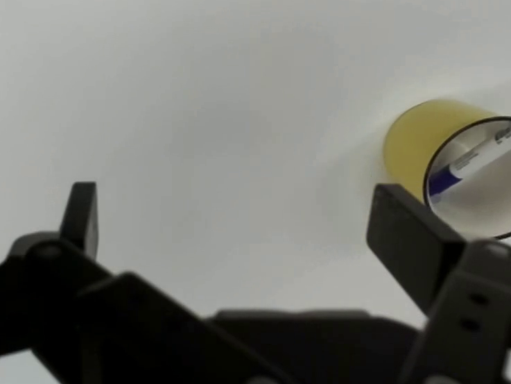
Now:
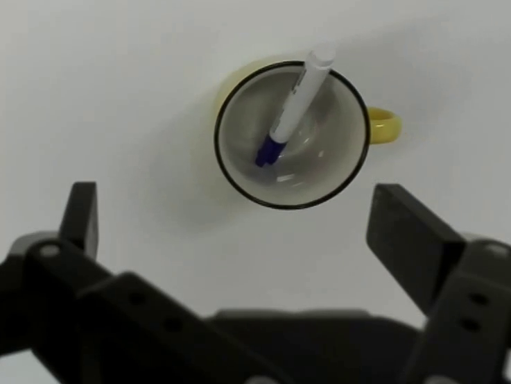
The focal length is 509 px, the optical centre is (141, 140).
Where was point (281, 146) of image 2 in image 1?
[457, 180]
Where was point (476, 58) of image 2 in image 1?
out of view
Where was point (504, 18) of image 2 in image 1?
out of view
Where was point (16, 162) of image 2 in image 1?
[196, 193]
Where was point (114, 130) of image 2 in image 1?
[290, 164]
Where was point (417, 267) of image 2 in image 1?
on the gripper
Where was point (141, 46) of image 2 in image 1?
[321, 89]
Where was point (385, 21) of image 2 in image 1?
out of view
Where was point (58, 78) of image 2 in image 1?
[242, 119]
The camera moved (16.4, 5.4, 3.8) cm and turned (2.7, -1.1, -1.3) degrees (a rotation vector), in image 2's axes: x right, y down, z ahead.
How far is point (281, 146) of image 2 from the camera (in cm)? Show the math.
In image 1: (457, 180)
Lens distortion: small
With the camera's turn undone = (457, 180) rotated by (-2.7, 1.1, 1.3) degrees = (471, 212)
Shift in x = 471 - 281 = 190 px
Pixels from centre = 471 - 141 = 330 px
Depth = (focal length × move right - pixels from centre × move ahead) / shift = (509 × 16.4 - 330 × 3.8) / 190 = (8347.6 - 1254) / 190 = 7093.6 / 190 = 37.3 cm
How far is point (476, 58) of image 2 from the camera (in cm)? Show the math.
In image 1: out of view, so can't triangulate
Estimated depth ≈ 38.3 cm
